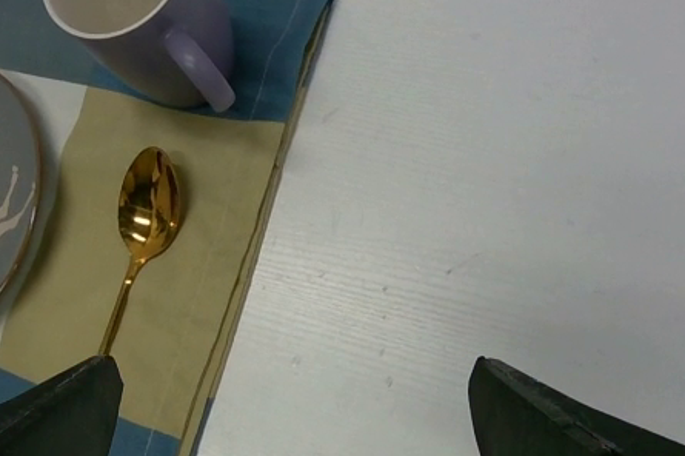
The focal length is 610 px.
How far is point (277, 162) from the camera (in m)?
0.36
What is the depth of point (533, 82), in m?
0.34
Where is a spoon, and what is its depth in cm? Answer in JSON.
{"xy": [134, 247], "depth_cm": 36.6}
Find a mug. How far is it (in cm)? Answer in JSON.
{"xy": [134, 2], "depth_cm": 35.3}
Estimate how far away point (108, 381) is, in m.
0.14
